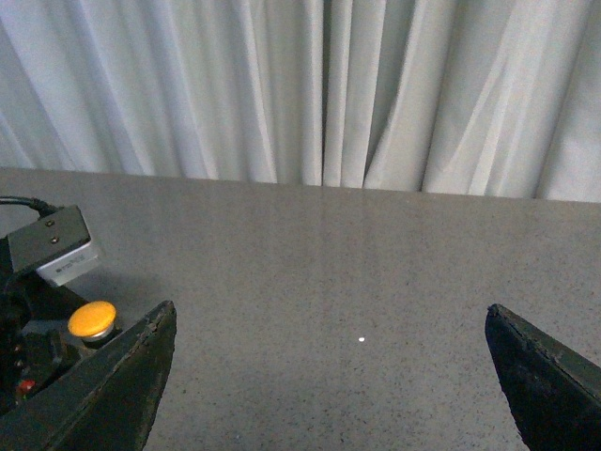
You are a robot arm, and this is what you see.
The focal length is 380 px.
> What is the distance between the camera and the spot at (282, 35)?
0.569 m.
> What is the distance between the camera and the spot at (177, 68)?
0.611 m.
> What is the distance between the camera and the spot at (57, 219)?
0.289 m.
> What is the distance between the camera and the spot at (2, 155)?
0.784 m.
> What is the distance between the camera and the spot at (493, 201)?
0.609 m.
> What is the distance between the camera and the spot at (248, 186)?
0.691 m.
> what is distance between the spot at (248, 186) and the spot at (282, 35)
0.259 m.
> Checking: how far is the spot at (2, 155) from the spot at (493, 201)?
0.969 m.
